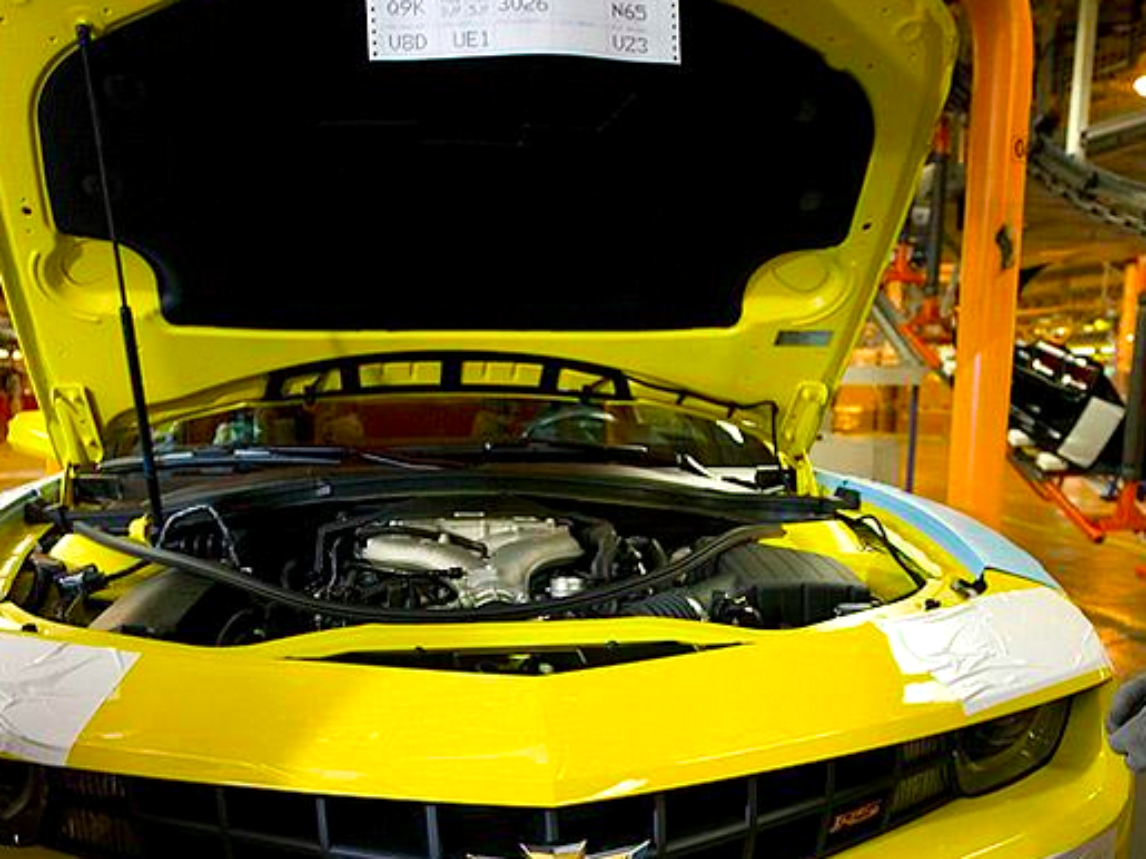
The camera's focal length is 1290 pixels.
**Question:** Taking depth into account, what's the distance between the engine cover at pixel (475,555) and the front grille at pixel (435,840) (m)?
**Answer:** Estimated: 0.92 m.

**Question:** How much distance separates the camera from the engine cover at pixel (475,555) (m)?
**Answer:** Around 2.36 m.

